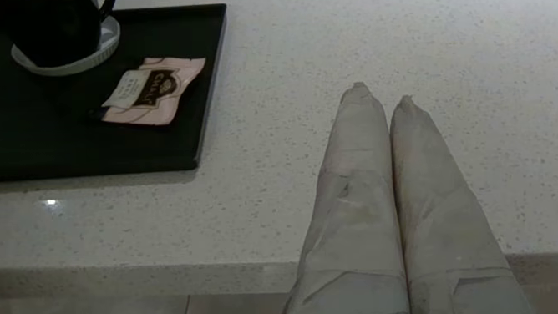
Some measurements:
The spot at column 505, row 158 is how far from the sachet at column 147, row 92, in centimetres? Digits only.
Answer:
31.6
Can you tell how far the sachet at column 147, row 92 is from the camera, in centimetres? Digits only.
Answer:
50.1
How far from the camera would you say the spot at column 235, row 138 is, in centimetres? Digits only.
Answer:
46.1
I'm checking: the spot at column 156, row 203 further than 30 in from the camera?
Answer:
No
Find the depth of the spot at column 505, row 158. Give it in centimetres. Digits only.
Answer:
40.9
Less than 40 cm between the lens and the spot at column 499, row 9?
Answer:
No
